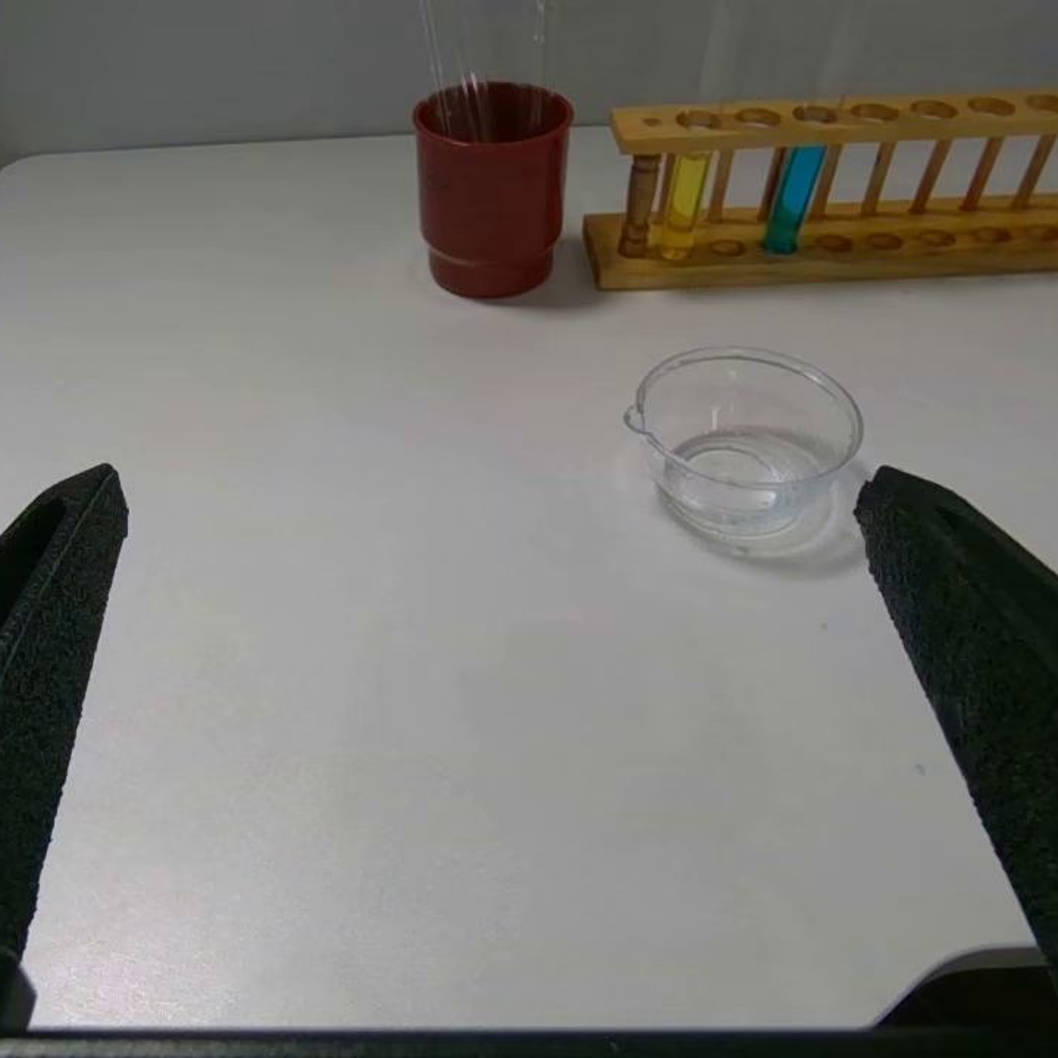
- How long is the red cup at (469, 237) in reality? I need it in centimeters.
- 11.3 centimeters
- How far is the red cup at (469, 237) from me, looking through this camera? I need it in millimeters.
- 493 millimeters
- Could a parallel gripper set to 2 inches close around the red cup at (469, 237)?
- No
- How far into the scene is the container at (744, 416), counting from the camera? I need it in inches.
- 16.9 inches
